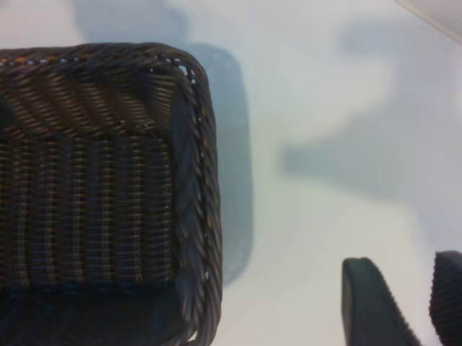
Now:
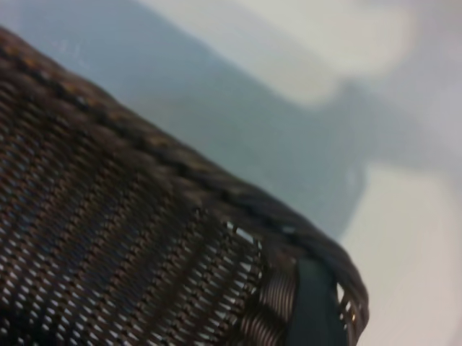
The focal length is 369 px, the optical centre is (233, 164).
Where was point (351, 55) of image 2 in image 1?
[328, 108]
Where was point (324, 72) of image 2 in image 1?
[303, 123]
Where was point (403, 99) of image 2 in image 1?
[376, 150]
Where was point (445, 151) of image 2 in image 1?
[415, 199]
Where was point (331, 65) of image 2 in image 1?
[310, 117]
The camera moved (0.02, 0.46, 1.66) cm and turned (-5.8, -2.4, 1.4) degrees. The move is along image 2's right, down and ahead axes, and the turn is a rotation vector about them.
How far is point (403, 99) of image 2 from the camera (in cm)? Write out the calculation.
Same point in image 1: (376, 150)
Lens distortion: small
Corrected for the turn = (376, 150) rotated by (5.8, 2.4, -1.4) degrees = (395, 108)
Shift in y = 108 - 99 = 9 px, too small to triangulate
Estimated depth ≈ 32.7 cm
